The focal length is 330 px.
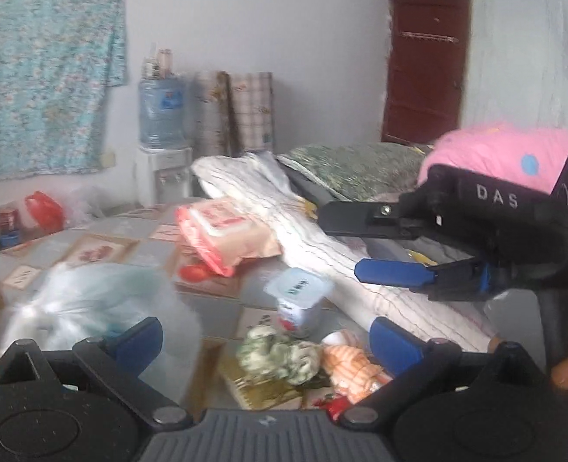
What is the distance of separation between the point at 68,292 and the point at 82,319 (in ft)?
0.12

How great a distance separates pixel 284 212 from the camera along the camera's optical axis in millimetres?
538

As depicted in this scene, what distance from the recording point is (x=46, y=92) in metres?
1.29

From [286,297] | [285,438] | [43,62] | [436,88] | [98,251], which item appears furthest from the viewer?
[436,88]

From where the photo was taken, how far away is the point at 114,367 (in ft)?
0.24

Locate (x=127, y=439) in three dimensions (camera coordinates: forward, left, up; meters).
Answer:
(0.047, 0.029, -0.039)

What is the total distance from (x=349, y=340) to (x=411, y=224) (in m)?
0.21

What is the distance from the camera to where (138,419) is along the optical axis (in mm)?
57

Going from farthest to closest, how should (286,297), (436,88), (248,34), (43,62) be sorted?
1. (436,88)
2. (248,34)
3. (43,62)
4. (286,297)

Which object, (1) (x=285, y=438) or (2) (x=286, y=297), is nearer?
(1) (x=285, y=438)

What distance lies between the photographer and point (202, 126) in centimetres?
185.0

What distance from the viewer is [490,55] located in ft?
6.41

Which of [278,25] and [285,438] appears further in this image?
[278,25]

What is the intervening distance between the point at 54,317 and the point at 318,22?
2532mm

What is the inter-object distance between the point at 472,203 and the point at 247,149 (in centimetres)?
198.8

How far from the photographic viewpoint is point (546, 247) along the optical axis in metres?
0.12

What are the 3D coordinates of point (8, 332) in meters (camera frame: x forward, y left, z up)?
(0.203, 0.244, -0.087)

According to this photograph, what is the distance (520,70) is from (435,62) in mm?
777

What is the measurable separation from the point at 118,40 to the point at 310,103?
56.67 inches

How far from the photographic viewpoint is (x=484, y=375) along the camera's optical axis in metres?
0.07

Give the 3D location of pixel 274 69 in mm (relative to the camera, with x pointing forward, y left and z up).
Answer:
(2046, 55, 1099)

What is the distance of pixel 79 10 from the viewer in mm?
1208

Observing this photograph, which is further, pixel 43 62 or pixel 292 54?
pixel 292 54
